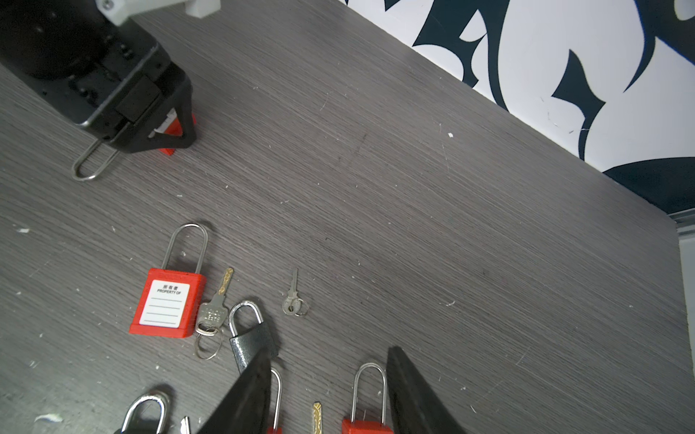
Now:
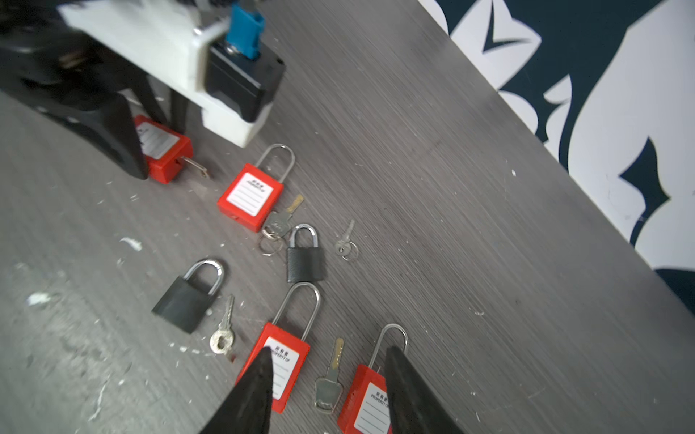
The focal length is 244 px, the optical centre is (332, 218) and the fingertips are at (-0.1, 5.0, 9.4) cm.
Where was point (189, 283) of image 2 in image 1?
[132, 429]
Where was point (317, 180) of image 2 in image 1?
[243, 241]
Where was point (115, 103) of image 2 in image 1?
out of view
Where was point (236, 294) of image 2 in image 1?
[190, 413]
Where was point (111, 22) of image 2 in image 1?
out of view
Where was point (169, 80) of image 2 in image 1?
out of view
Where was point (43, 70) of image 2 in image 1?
out of view
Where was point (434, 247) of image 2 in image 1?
[389, 256]
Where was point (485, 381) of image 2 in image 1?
[472, 369]
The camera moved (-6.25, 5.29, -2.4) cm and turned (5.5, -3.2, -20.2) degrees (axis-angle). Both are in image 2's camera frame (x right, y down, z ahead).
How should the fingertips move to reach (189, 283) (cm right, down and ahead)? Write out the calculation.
Same point in image 1: (132, 429)
Lens distortion: small
Without the rotation = (132, 429) rotated by (-5.5, 3.2, 20.2) degrees = (75, 375)
Shift in x = 75 - 189 = -114 px
Pixels from centre = 75 - 332 = -257 px
Depth = (focal length * move right - pixels from centre * move ahead) / shift = (244 * (-6.25) - (-257) * (-2.4)) / (-114) = (-1525 - 616.8) / (-114) = -2141.8 / (-114) = 18.8 cm
Right of the camera: about -10.9 cm
Down from the camera: about 4.6 cm
Offset = (right, down, depth) - fingertips = (-10.9, 4.6, 18.8) - (-0.1, 5.0, 9.4) = (-10.8, -0.4, 9.4) cm
Would closing now pinch that exact spot? no
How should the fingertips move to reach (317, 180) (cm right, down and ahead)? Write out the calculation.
Same point in image 1: (243, 241)
Lens distortion: small
Without the rotation = (243, 241) rotated by (-5.5, 3.2, 20.2) degrees = (251, 234)
Shift in x = 251 - 317 = -66 px
Pixels from centre = 251 - 332 = -81 px
Depth = (focal length * move right - pixels from centre * move ahead) / shift = (244 * (-6.25) - (-81) * (-2.4)) / (-66) = (-1525 - 194.4) / (-66) = -1719.4 / (-66) = 26.1 cm
Right of the camera: about -1.6 cm
Down from the camera: about -3.8 cm
Offset = (right, down, depth) - fingertips = (-1.6, -3.8, 26.1) - (-0.1, 5.0, 9.4) = (-1.5, -8.8, 16.7) cm
Would closing now pinch that exact spot? no
